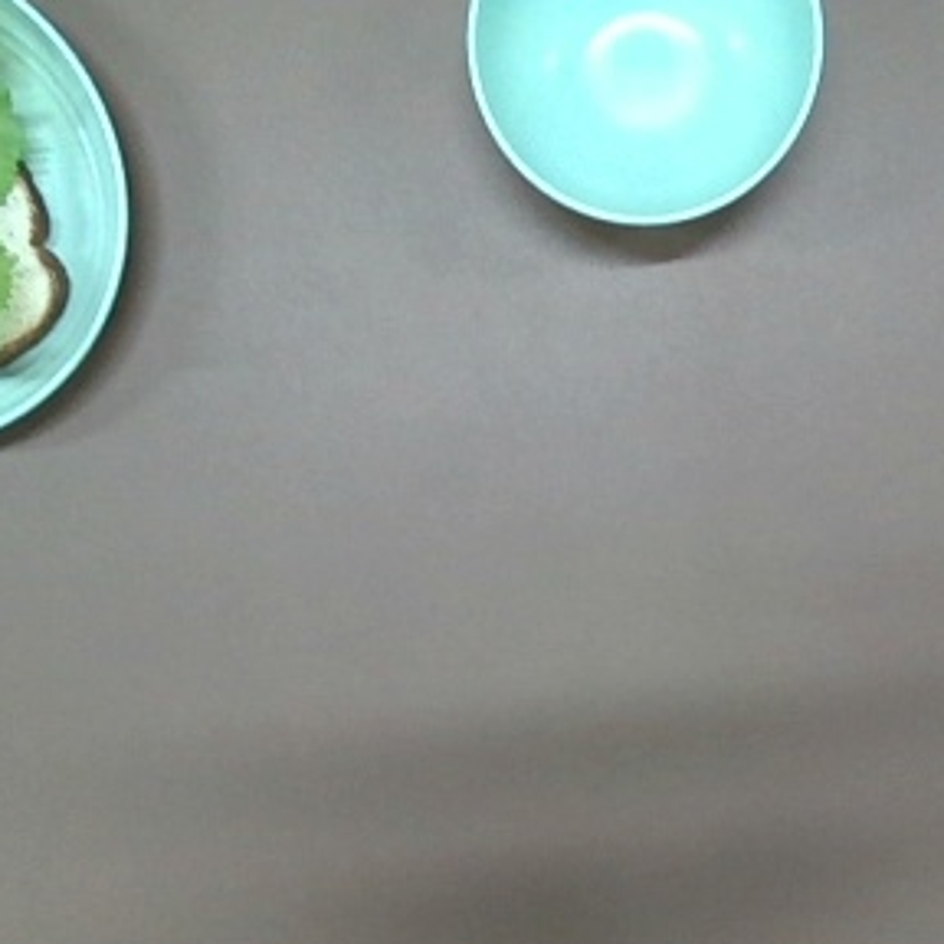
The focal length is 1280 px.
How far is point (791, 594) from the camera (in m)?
0.56
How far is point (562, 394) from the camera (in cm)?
54.4
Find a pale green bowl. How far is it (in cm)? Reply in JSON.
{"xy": [640, 1], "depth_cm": 51.3}
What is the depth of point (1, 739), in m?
0.56
